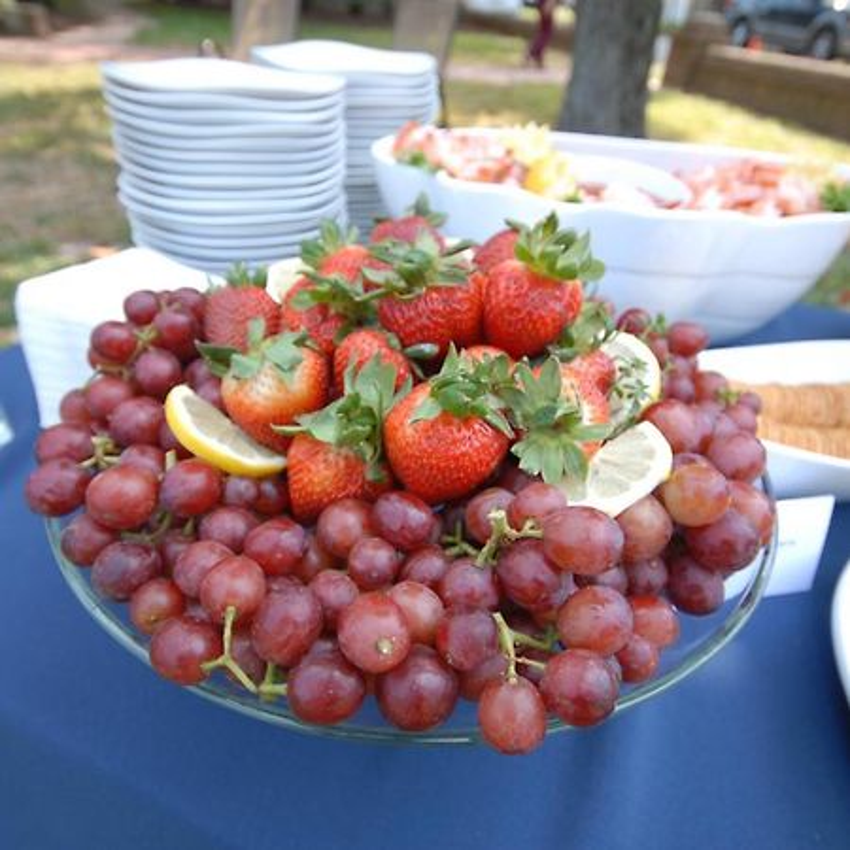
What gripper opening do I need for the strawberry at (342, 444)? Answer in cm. 5.3 centimetres.
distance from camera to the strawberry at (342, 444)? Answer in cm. 61.2 centimetres.
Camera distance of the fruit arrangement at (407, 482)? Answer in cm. 61.6 centimetres.
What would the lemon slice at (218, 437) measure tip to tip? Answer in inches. 2.5 inches.
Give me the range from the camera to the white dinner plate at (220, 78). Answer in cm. 100.2 centimetres.
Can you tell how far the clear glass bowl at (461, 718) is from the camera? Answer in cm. 56.9 centimetres.
